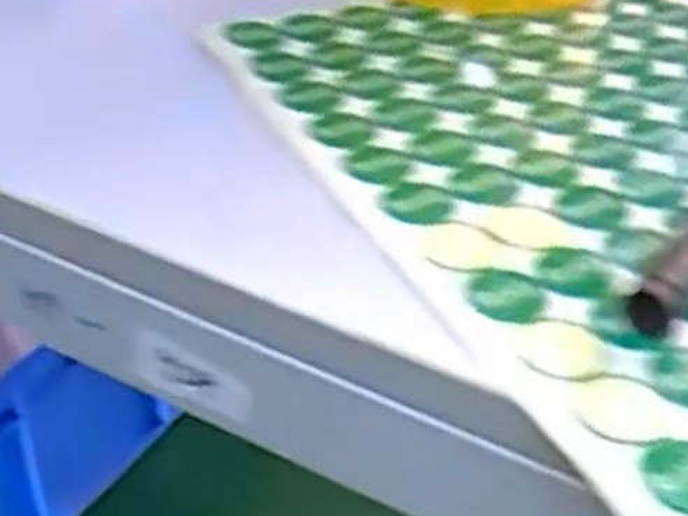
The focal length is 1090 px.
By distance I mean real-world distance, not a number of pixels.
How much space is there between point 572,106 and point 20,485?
0.531m

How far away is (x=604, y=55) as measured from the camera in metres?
0.395

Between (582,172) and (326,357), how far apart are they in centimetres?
10.7

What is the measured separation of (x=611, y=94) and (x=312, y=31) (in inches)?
4.34

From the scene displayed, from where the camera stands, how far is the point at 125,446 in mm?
828

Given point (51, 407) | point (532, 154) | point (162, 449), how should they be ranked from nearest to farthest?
point (532, 154) < point (51, 407) < point (162, 449)

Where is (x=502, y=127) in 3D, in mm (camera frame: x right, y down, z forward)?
(51, -42, 347)

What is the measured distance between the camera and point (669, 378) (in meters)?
0.259

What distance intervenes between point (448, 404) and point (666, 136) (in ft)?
0.452

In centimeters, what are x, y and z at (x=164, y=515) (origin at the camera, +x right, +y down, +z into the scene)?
(-14.5, 20.8, 88.0)

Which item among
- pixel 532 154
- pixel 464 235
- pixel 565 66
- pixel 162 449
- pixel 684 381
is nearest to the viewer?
pixel 684 381

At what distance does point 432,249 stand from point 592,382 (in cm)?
5.9

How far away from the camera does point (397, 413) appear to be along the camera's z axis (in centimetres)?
27.4

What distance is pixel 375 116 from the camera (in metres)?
0.352

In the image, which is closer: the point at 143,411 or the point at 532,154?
the point at 532,154

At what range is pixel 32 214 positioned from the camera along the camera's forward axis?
1.018ft

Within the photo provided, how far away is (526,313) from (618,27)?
7.33 inches

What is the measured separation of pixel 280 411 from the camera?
29.8cm

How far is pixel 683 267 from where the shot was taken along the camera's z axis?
27.6 cm

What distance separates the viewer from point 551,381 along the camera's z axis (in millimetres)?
255

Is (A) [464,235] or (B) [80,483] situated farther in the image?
(B) [80,483]

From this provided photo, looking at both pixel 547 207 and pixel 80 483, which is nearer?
pixel 547 207

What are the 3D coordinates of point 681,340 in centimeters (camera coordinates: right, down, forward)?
(8.4, 2.0, 26.8)
